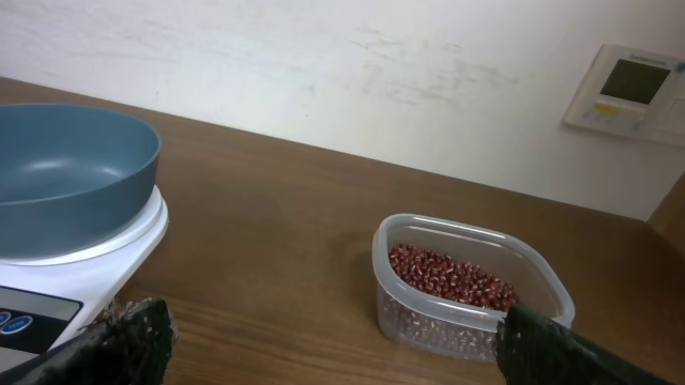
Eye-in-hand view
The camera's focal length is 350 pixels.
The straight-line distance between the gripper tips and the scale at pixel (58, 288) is 25.9 cm.
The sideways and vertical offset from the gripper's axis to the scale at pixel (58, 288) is 20.5 cm to the left and 9.7 cm down.
